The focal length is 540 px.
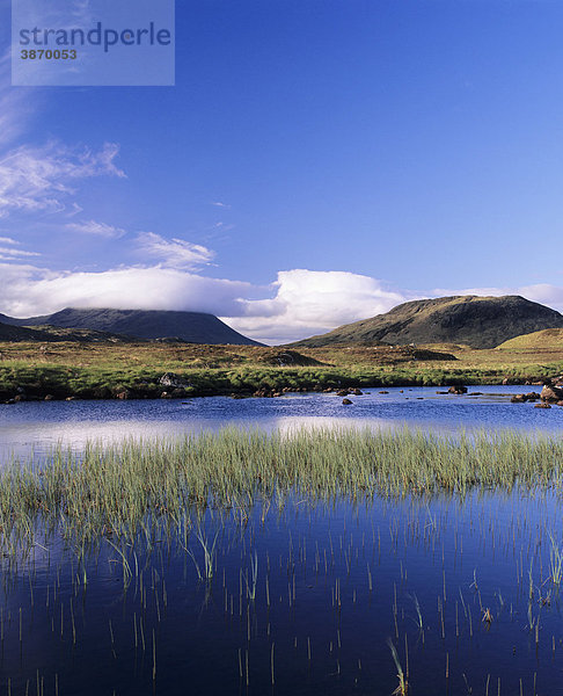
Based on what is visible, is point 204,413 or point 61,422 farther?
point 204,413

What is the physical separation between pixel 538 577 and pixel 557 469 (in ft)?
34.6

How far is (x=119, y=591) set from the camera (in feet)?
32.2

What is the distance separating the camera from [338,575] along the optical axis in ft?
34.7

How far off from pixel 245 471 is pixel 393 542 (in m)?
7.17

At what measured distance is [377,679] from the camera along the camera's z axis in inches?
287

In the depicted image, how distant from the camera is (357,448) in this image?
21.9 meters

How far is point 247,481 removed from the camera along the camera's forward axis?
1773cm

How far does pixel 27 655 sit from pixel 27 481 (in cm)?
919

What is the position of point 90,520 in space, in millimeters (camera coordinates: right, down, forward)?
(-4783, 4317, 13531)

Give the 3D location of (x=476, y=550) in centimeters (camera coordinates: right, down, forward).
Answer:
(431, 446, 1190)

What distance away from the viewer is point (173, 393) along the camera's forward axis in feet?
202

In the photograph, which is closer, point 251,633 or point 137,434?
point 251,633

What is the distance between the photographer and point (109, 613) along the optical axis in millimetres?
9047

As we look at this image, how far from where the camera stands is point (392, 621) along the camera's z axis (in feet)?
28.9

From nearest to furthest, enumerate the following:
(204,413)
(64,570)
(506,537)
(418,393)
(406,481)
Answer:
(64,570) < (506,537) < (406,481) < (204,413) < (418,393)

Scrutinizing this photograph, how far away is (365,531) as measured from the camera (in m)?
13.1

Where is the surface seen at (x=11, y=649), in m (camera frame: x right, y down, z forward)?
(-3.96, 4.40, 7.89)

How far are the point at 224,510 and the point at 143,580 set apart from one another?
4.59 metres

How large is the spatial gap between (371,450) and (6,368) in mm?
55501

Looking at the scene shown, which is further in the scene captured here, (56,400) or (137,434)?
(56,400)

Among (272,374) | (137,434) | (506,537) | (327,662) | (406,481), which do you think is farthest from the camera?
(272,374)

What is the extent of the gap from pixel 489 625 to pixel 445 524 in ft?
16.8
